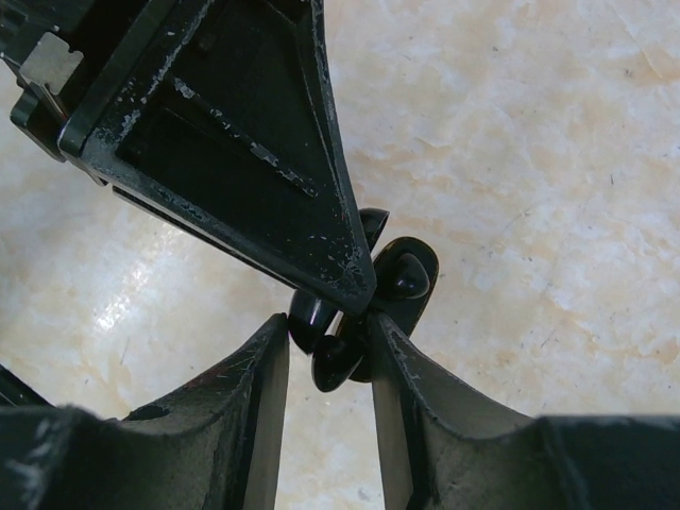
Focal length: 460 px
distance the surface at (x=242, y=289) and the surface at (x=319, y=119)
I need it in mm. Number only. 221
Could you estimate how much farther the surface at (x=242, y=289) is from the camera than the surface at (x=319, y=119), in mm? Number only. 203
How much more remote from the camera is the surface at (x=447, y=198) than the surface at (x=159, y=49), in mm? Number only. 238
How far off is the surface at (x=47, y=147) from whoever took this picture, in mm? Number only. 105
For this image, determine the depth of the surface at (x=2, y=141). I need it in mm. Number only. 345
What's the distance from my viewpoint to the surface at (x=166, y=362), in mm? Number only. 321
